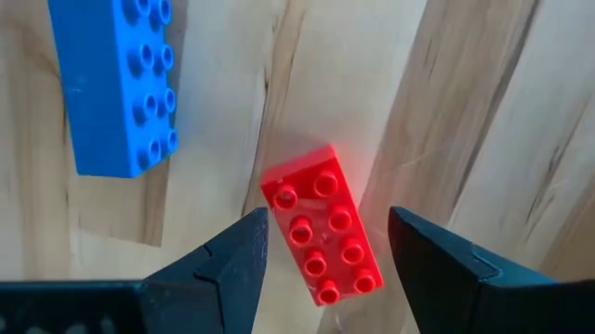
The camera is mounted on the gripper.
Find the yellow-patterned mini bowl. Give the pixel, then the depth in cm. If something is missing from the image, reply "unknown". unknown
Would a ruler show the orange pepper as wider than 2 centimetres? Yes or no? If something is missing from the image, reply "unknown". unknown
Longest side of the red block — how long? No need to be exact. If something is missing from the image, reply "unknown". 6 centimetres
